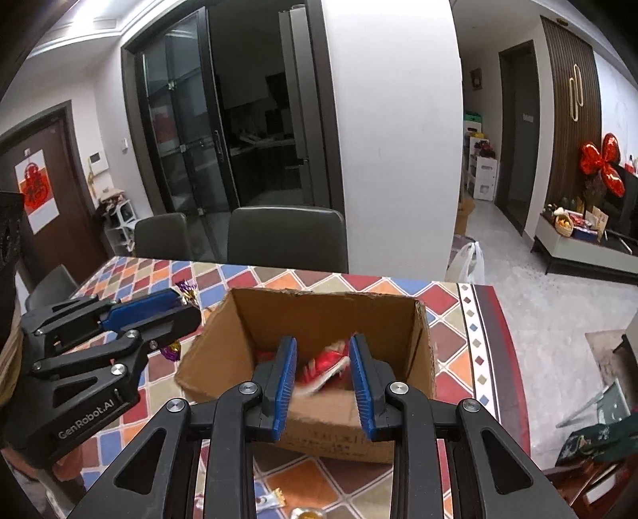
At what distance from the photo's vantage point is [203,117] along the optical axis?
3.870ft

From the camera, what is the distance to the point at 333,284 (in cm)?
51.5

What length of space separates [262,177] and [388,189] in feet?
8.529

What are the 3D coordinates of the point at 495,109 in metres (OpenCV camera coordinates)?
(2.188, -2.099, 1.987)

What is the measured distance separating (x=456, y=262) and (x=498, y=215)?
1733 mm

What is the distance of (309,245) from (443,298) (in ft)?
1.125

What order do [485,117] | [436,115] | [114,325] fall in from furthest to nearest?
[485,117] → [436,115] → [114,325]

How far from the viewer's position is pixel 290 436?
191 millimetres

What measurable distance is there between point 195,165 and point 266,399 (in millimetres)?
1776

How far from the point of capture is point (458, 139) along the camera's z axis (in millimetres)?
870

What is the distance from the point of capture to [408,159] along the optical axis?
100.4cm

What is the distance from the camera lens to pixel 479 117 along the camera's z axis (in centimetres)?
247.5

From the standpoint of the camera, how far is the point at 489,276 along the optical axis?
4.982 ft

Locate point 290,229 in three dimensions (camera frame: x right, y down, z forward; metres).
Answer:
(-0.084, -0.117, 0.625)

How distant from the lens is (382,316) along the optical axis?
271mm

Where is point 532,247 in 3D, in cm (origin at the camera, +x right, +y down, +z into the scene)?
(195.2, -25.5, 166.3)

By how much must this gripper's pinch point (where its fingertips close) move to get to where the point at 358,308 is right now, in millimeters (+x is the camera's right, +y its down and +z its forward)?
(38, 1, 143)

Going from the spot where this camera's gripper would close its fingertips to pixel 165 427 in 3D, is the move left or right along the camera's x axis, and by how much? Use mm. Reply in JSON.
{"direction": "left", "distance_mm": 48}

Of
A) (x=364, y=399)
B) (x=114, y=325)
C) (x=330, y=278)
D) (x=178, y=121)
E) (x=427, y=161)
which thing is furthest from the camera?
(x=178, y=121)

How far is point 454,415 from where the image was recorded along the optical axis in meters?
0.062

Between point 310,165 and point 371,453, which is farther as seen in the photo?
point 310,165

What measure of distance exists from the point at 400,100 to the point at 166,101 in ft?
4.982

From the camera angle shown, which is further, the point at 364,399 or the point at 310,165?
the point at 310,165

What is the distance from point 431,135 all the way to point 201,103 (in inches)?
52.93

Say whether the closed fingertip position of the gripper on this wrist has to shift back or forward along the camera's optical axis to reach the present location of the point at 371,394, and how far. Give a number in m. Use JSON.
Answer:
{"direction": "back", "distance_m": 0.056}

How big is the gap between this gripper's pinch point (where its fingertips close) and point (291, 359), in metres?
0.033
